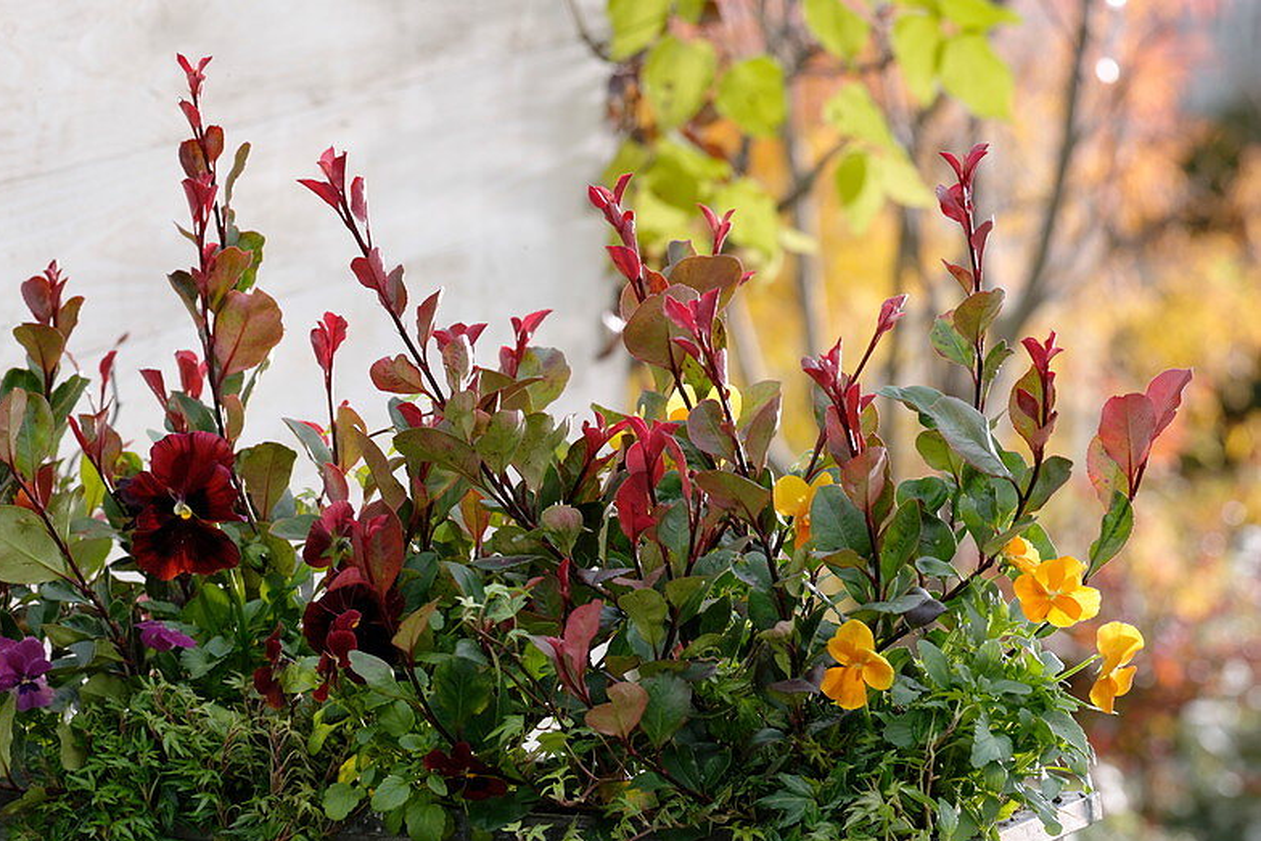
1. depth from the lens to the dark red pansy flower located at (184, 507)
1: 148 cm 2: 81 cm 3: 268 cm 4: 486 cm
1
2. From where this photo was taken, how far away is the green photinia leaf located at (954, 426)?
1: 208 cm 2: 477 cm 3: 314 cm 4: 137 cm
4
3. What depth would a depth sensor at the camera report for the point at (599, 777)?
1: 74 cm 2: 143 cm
2
